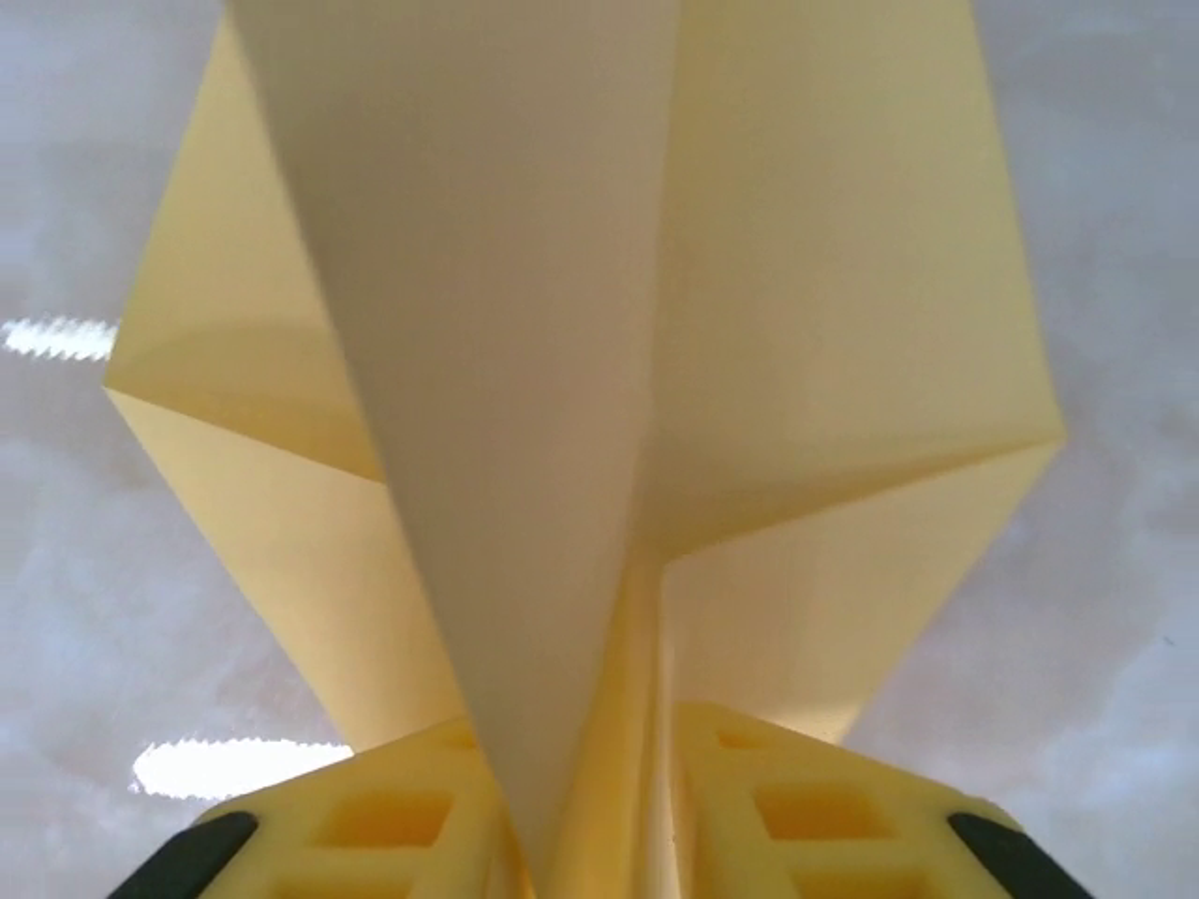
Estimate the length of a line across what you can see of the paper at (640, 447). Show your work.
True size ~ 11.2 cm
Edge pixels: (147, 447), (1053, 447)
Apparent size = 1053 - 147 = 906 px
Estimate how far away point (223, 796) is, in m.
0.102
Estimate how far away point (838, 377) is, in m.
0.086
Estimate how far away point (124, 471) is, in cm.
8.9
